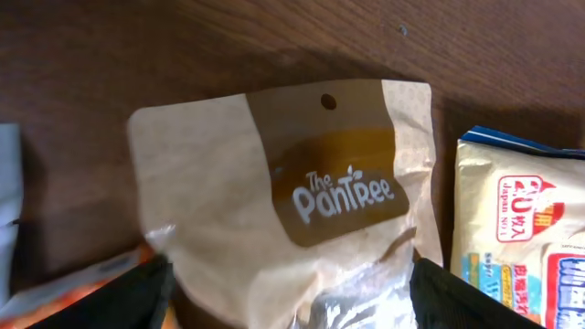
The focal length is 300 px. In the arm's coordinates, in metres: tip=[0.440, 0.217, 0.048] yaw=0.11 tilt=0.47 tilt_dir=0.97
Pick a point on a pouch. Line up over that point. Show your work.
Pouch: at (275, 184)
Where the gripper would land: (276, 254)
Error right in the picture ~ 0.001 m
Error up in the picture ~ 0.026 m
Picture right, in the arm's axes = (cos(yaw), sin(yaw)) = (cos(0.11), sin(0.11)) = (0.994, 0.110)
Picture up, in the arm's axes = (-sin(yaw), cos(yaw)) = (-0.110, 0.994)
Move = error right * picture right + error up * picture up = 0.001 * (0.994, 0.110) + 0.026 * (-0.110, 0.994) = (-0.002, 0.026) m
New position = tip + move = (0.440, 0.217) + (-0.002, 0.026) = (0.438, 0.243) m
Distance to move = sqrt((-0.002)**2 + 0.026**2) = 0.026 m
Lined up before the move (within 0.02 m)? 0.026 >= 0.02, so no
